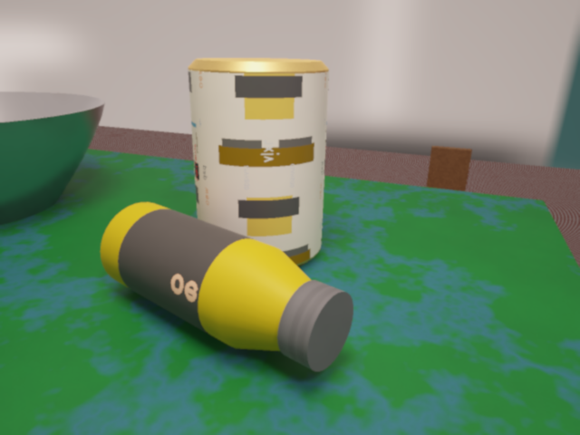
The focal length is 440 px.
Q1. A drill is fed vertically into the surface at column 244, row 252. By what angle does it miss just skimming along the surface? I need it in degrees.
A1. about 79 degrees

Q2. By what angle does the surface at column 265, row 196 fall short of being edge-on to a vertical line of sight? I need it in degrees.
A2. about 0 degrees

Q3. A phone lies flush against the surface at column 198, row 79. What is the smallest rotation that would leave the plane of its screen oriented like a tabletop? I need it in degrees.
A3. about 90 degrees

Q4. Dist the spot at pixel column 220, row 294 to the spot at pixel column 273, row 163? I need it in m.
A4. about 0.079 meters

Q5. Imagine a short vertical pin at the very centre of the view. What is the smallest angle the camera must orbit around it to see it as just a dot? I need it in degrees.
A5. about 69 degrees

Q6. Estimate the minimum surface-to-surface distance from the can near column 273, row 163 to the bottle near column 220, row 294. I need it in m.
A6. about 0.010 meters

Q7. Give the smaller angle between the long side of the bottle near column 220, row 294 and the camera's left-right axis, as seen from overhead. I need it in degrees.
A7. about 38 degrees

